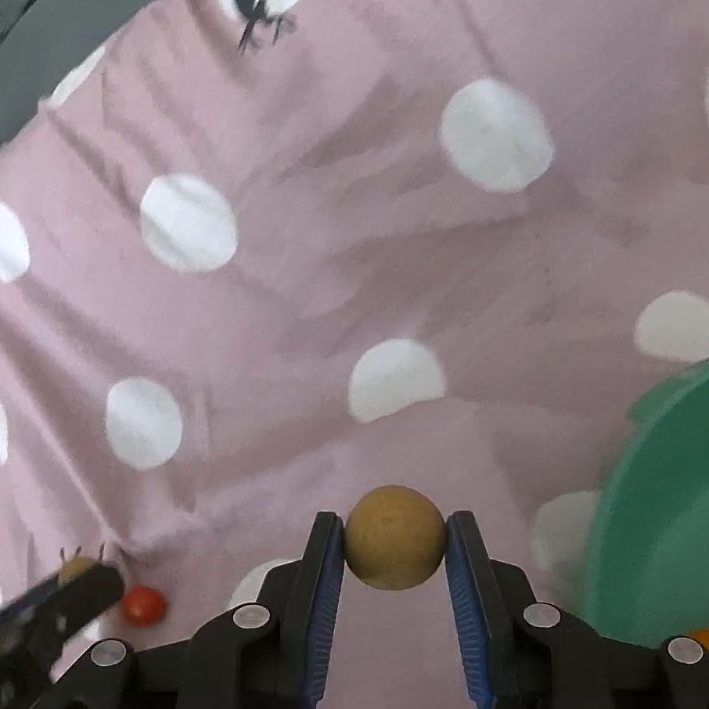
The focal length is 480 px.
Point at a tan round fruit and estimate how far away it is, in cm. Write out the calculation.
Location: (395, 530)
Edges: (395, 485), (395, 589)
Size in pixels = 589 − 485 = 104 px
Actual size ≈ 2.6 cm
Depth = focal length × actual size ÷ size in pixels = 480 × 2.6 ÷ 104 = 12.0 cm
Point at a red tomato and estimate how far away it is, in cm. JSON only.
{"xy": [143, 604], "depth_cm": 27.7}
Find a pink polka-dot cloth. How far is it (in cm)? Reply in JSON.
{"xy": [443, 159], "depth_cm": 25.8}
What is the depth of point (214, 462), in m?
0.334
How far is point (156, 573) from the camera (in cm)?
31.1
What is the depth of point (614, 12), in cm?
20.2
